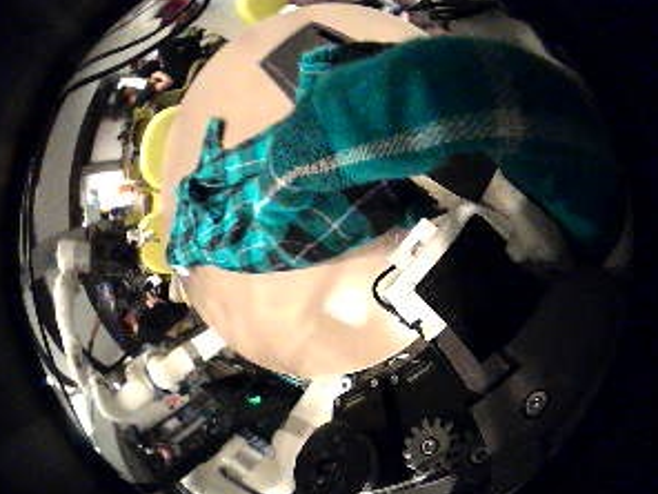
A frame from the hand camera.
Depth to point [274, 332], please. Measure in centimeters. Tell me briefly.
The distance from the camera to point [274, 332] is 29.6 centimeters.
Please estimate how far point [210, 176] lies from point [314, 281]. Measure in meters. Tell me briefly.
distance from point [210, 176] to point [314, 281] is roughly 0.252 meters
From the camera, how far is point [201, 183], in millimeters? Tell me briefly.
Point [201, 183] has a depth from the camera of 227 millimeters.
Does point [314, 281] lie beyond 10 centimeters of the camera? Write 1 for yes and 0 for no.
1
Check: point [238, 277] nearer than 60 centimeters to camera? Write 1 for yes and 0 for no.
1
